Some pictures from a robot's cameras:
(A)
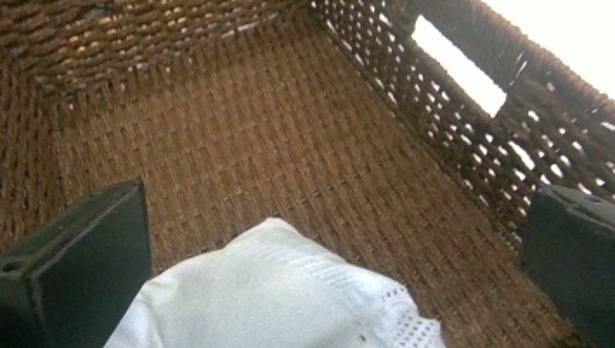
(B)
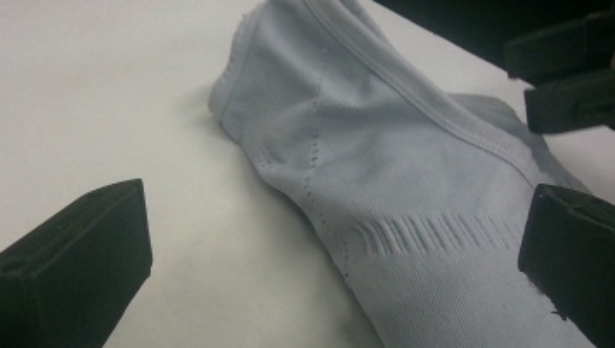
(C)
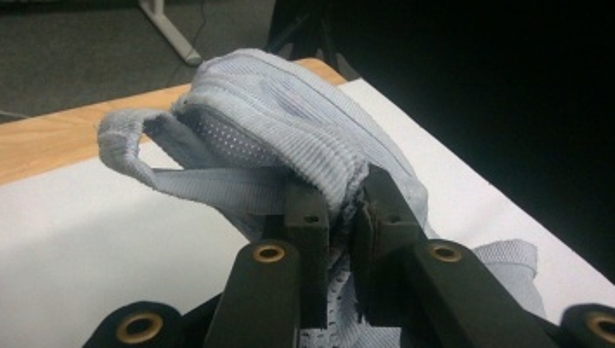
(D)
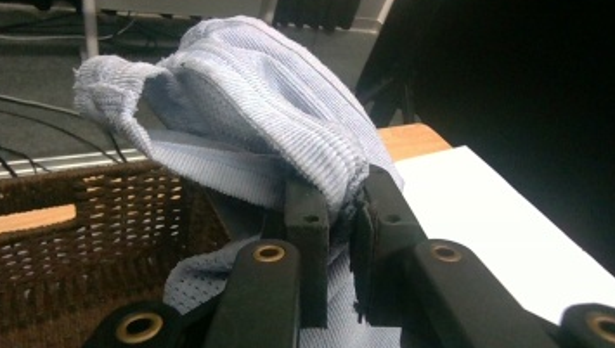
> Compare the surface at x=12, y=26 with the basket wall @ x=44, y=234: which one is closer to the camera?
basket wall @ x=44, y=234
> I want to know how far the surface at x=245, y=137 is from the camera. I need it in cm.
11.1
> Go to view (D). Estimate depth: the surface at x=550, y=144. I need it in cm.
104.5
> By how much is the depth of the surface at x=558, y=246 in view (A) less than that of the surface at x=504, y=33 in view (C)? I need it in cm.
80.0
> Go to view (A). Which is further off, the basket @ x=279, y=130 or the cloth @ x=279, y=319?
basket
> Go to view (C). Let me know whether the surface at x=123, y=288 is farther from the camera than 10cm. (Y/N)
Y
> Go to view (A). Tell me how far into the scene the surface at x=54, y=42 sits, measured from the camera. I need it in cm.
28.2
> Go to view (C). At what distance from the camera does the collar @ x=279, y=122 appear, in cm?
10.4
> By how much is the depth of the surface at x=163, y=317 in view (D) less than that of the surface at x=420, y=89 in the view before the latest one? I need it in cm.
107.2
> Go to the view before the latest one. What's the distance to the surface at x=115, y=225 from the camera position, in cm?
31.4
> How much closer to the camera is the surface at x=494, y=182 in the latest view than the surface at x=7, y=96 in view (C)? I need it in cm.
52.1
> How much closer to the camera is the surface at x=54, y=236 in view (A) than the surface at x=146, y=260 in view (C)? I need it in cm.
23.8
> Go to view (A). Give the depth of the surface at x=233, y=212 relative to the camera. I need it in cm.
26.0
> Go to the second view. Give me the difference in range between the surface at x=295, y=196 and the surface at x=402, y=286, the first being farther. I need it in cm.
5.0
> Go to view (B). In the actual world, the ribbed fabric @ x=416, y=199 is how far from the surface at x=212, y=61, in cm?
21.7
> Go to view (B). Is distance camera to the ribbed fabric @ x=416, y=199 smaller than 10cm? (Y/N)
N
